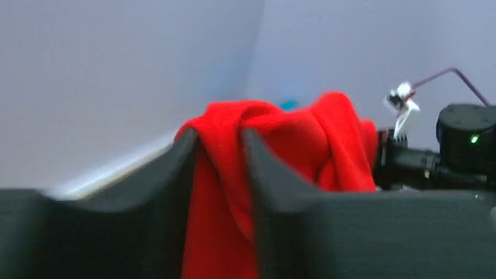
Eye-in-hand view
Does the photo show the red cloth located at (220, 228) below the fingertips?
Yes.

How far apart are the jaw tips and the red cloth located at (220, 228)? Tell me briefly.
4.1 centimeters away.

